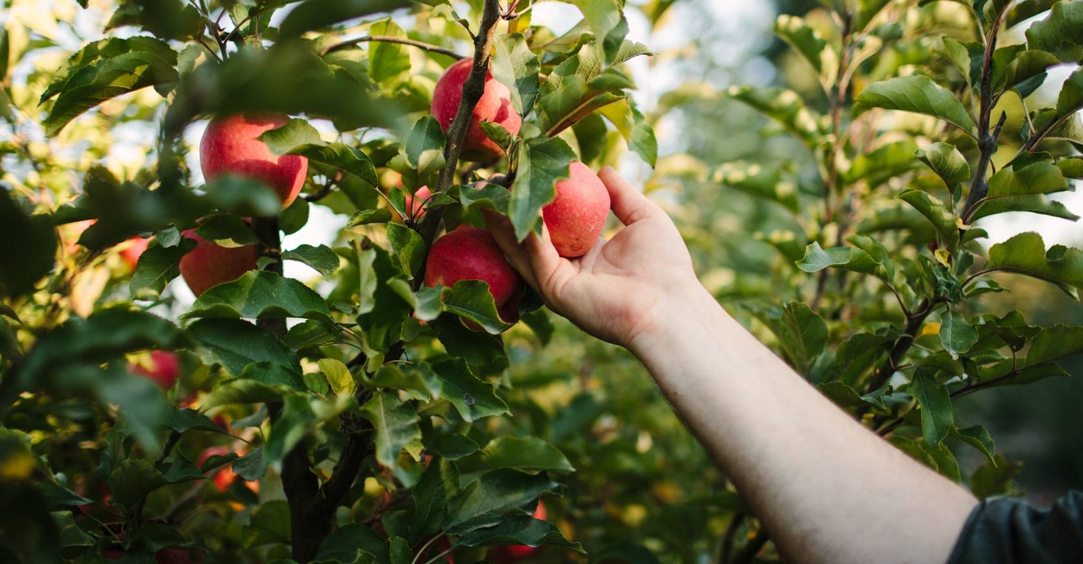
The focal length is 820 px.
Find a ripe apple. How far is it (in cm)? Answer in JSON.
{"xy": [251, 154], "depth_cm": 57.9}
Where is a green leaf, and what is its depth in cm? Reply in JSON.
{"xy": [261, 299], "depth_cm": 52.9}
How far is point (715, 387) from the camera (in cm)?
58.2
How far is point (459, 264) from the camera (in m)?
0.576
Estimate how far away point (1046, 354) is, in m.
0.637
